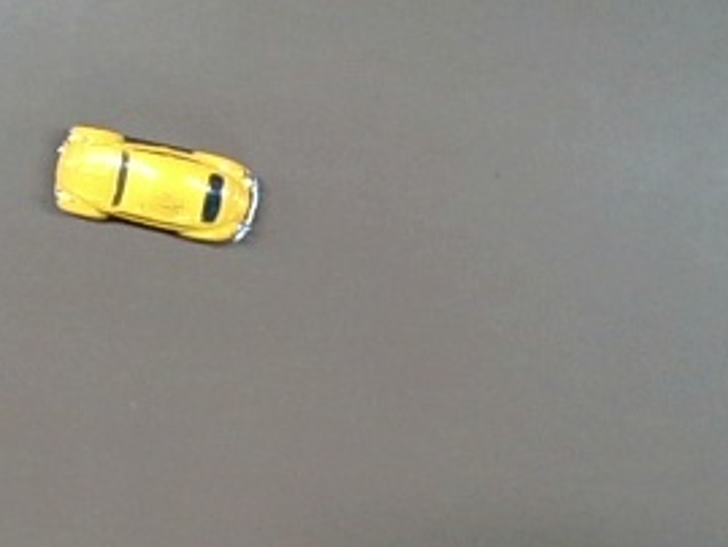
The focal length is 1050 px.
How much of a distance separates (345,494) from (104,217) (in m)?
0.211

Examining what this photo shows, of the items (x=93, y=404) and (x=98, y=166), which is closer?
(x=98, y=166)

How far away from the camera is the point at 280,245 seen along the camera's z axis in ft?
1.953

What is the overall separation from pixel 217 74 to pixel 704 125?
0.272 meters

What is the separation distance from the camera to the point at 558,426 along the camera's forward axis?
0.623 m

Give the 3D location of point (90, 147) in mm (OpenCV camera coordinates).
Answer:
(-145, -67, 544)

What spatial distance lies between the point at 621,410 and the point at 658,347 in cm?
4.1

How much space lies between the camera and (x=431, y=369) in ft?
2.005

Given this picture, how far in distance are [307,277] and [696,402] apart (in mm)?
235

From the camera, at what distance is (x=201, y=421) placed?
59.6 cm

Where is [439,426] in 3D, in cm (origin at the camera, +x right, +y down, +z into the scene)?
(4.2, 8.9, 61.4)

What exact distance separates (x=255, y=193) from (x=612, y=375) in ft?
0.757

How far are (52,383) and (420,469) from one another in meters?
0.219

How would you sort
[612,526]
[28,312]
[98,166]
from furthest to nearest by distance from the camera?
1. [612,526]
2. [28,312]
3. [98,166]

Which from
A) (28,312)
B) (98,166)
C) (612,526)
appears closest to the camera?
(98,166)

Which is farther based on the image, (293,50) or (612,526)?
(612,526)

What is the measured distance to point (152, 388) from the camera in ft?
1.939

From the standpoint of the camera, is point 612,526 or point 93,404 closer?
point 93,404

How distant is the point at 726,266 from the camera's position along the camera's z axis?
629mm

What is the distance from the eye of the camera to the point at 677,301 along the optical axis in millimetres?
627

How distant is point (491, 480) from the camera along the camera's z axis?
24.41 inches

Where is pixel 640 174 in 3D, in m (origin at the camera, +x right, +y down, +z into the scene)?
(0.151, -0.054, 0.618)

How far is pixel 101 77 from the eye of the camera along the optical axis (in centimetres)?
57.6
